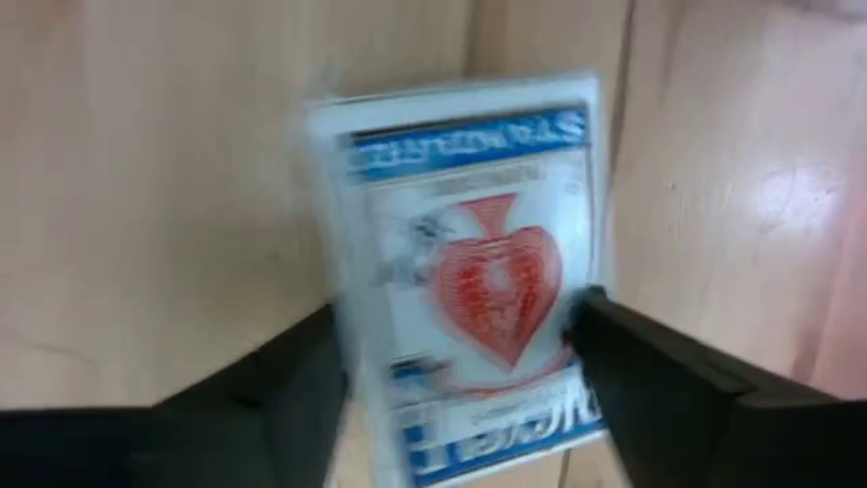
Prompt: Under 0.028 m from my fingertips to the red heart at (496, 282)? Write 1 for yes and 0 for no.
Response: 1

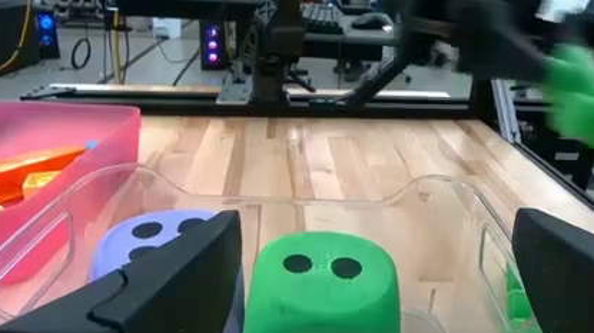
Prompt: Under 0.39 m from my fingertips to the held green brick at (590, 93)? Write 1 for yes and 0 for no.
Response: 1

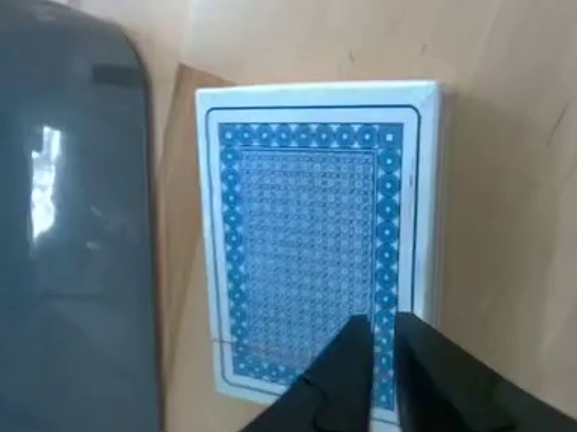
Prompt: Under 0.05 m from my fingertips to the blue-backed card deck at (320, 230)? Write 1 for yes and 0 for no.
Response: 1

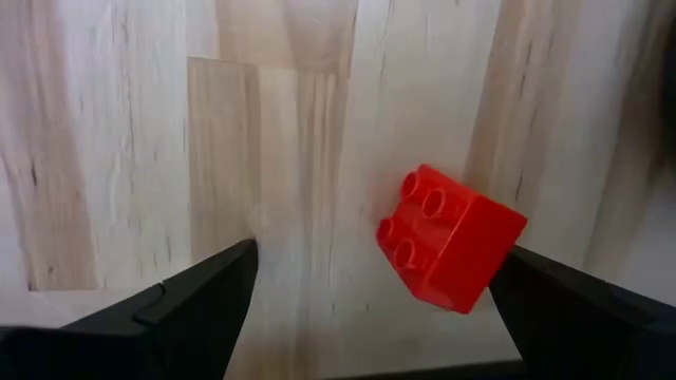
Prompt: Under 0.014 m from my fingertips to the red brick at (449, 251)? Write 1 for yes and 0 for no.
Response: 0

